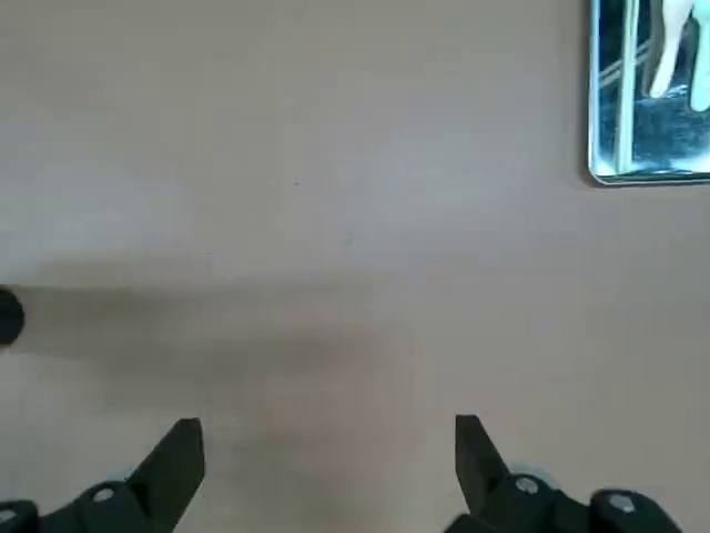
Prompt: Check whether the spot at pixel (610, 508) lies at a greater depth than the spot at pixel (316, 414). True or false?
Response: False.

Prompt: Depth check: is the spot at pixel (142, 469) in front of the spot at pixel (224, 231) from the camera's point of view? True or false?
Response: True.

Prompt: Depth reading at the spot at pixel (68, 201)? No need to be exact. Tell me briefly.
Response: Approximately 58 centimeters.

Prompt: Find the depth of the spot at pixel (90, 240). No need to be exact. Tell me briefly.
Response: I'd estimate 58 centimeters.

